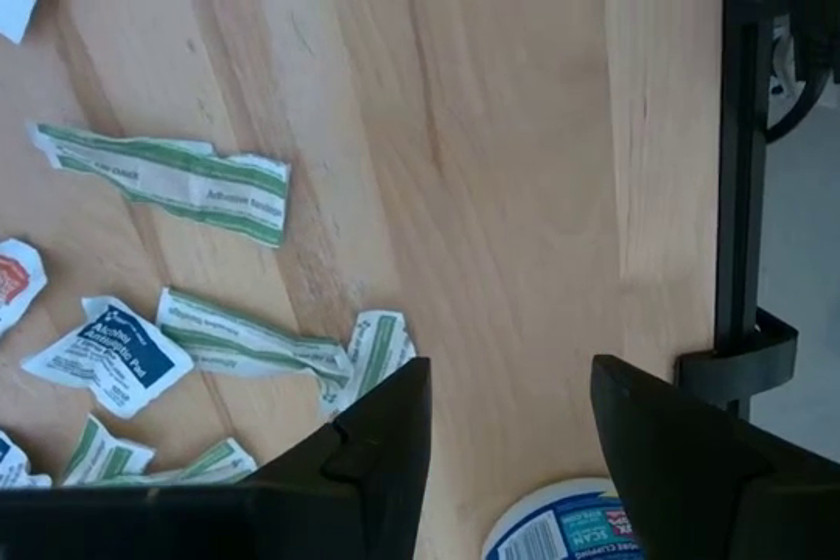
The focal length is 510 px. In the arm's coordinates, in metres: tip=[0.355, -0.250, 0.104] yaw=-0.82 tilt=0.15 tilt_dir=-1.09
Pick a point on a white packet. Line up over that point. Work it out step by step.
White packet: at (2, 280)
Going straight down, the gripper lands at: (451, 238)
Gap right in the image ~ -0.172 m
Gap up in the image ~ -0.009 m
Image right, in the arm's axes = (cos(yaw), sin(yaw)) = (cos(-0.82), sin(-0.82)) = (0.682, -0.731)
Image up, in the arm's axes = (-sin(yaw), cos(yaw)) = (0.731, 0.682)
Move = gap right * image right + gap up * image up = -0.172 * (0.682, -0.731) + (-0.009) * (0.731, 0.682) = (-0.124, 0.120) m
Target = tip + move = (0.355, -0.250) + (-0.124, 0.120) = (0.231, -0.130) m
Distance to move = sqrt((-0.124)**2 + 0.120**2) = 0.173 m
Lined up to begin with (within 0.02 m)? 0.173 >= 0.02, so no
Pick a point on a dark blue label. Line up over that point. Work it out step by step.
Dark blue label: at (117, 332)
Going straight down, the gripper lands at: (451, 238)
Gap right in the image ~ -0.136 m
Gap up in the image ~ -0.033 m
Image right, in the arm's axes = (cos(yaw), sin(yaw)) = (cos(-0.82), sin(-0.82)) = (0.682, -0.731)
Image up, in the arm's axes = (-sin(yaw), cos(yaw)) = (0.731, 0.682)
Move = gap right * image right + gap up * image up = -0.136 * (0.682, -0.731) + (-0.033) * (0.731, 0.682) = (-0.117, 0.077) m
Target = tip + move = (0.355, -0.250) + (-0.117, 0.077) = (0.238, -0.173) m
Distance to move = sqrt((-0.117)**2 + 0.077**2) = 0.140 m
Lined up to begin with (within 0.02 m)? 0.140 >= 0.02, so no
